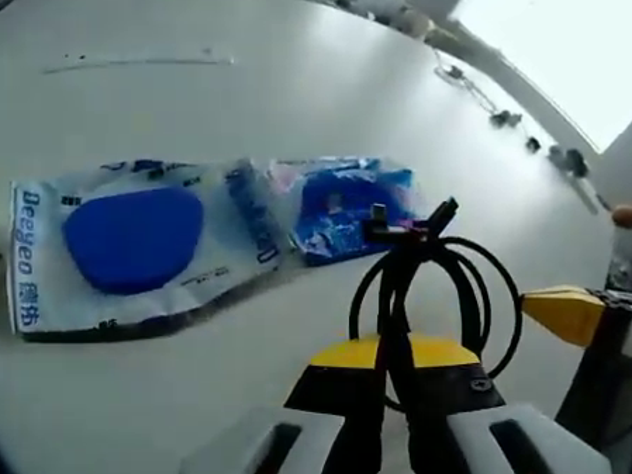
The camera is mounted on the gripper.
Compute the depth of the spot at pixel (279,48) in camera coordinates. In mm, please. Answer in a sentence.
The spot at pixel (279,48) appears at a camera distance of 442mm.

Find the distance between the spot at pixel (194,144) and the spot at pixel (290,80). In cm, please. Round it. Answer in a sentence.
Taking depth into account, the spot at pixel (194,144) and the spot at pixel (290,80) are 20cm apart.

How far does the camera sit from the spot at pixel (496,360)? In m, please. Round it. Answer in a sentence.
From where the picture was taken, the spot at pixel (496,360) is about 0.22m away.

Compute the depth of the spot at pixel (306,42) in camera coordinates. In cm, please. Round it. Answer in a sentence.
The spot at pixel (306,42) appears at a camera distance of 50cm.

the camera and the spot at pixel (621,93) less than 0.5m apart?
No

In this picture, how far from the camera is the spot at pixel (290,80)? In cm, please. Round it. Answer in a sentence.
The spot at pixel (290,80) is at a depth of 38cm.

